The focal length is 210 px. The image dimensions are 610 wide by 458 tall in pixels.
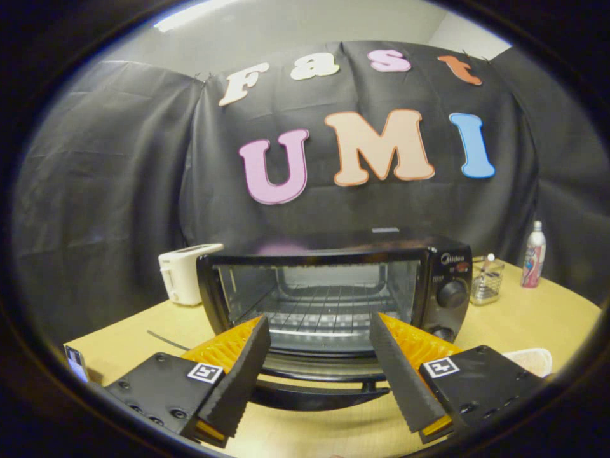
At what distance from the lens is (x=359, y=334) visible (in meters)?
0.27

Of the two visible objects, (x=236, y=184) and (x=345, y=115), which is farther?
(x=236, y=184)

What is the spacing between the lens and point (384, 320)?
0.13 m

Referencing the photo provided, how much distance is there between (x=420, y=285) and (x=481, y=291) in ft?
0.95

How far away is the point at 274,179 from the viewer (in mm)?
751

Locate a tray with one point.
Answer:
(530, 360)

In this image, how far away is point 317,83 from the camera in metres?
0.66

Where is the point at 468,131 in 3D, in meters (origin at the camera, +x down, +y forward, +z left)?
(-0.434, 0.507, -0.594)

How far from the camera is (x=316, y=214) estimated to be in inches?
27.99

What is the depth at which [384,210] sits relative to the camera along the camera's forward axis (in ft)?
2.11

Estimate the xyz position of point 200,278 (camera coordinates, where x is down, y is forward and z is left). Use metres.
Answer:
(0.072, 0.242, 0.139)

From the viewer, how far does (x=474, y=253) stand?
56.3 cm

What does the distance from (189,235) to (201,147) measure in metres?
0.47

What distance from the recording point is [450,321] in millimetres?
176

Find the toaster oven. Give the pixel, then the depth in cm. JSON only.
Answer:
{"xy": [333, 289], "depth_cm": 43.5}

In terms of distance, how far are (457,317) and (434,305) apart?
4.6cm

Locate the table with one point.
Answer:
(520, 318)

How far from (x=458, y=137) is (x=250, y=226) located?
0.89 m

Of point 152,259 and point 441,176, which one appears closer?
point 441,176
